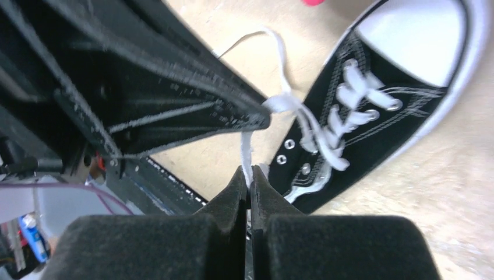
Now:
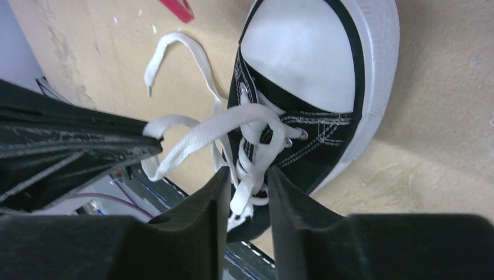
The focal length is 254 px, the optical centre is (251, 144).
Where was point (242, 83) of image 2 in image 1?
[349, 60]
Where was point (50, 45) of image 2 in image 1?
hidden
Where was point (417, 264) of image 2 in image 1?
on the gripper
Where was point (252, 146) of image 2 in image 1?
[348, 113]
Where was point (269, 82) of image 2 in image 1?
[380, 58]
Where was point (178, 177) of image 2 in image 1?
[193, 172]
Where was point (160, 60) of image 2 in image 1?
[226, 49]
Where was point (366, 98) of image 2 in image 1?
[460, 76]
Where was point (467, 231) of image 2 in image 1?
on the gripper
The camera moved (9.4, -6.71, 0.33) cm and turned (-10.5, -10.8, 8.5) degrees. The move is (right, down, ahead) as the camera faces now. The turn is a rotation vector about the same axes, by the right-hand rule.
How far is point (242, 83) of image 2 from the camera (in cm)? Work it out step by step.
Match in image 1: (349, 60)
Lens distortion: small
Corrected for the turn = (349, 60) rotated by (10.5, 10.8, -8.5) degrees = (401, -28)
Parallax in x = 401 - 242 = 159 px
Pixels from centre = 401 - 251 = 150 px
Depth = (focal length × move right - pixels from centre × move ahead) / parallax = (254 × 9.4 - 150 × 0.33) / 159 = (2387.6 - 49.5) / 159 = 2338.1 / 159 = 14.7 cm
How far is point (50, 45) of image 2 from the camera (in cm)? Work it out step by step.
Match in image 1: hidden, so can't triangulate
Estimated depth ≈ 44.7 cm
